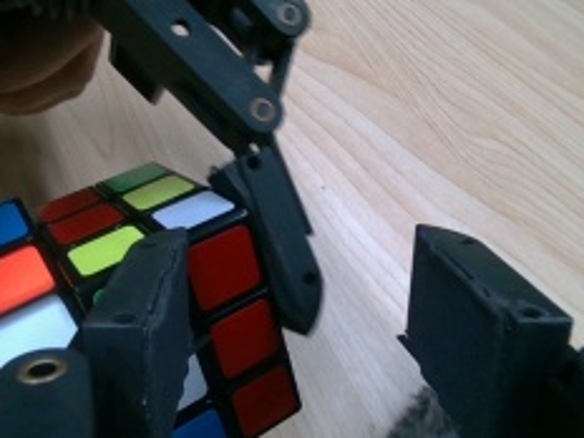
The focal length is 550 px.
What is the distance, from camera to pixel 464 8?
0.32m

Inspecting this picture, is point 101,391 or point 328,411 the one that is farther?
point 328,411

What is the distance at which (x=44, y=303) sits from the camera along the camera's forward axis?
8.6 centimetres

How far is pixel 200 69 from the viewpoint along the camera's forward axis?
0.11 meters

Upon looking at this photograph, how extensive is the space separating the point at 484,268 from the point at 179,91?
73mm

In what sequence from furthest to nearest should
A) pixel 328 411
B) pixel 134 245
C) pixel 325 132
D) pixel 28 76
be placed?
pixel 325 132
pixel 328 411
pixel 28 76
pixel 134 245

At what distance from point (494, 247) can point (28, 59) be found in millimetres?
169

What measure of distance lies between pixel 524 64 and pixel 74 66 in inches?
9.03

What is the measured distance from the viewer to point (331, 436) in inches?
6.21

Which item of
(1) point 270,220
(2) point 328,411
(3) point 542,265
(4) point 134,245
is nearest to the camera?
(4) point 134,245

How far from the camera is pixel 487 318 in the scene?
7.7cm

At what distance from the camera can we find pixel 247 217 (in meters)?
0.11

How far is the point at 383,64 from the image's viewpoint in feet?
0.90

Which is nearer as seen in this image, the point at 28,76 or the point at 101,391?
the point at 101,391

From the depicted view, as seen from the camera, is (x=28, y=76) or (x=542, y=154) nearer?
(x=28, y=76)

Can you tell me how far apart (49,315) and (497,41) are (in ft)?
0.93

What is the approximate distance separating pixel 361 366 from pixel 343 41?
0.17 m

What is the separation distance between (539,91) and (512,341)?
0.778 ft

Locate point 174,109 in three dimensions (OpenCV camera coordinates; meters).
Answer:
(-0.051, -0.047, 0.235)

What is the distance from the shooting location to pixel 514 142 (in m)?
0.25

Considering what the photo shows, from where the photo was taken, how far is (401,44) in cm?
28.8

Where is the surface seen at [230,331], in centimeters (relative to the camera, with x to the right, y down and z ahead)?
(-1.3, 2.3, 11.1)

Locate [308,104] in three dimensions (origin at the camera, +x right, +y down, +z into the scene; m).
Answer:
(0.007, -0.051, 0.248)
